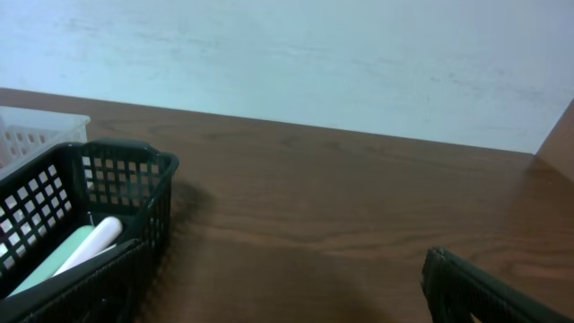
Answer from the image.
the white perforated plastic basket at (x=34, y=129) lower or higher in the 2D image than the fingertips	higher
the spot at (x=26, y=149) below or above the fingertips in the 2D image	above
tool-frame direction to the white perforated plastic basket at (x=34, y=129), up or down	down
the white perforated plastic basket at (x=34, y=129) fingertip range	387 millimeters
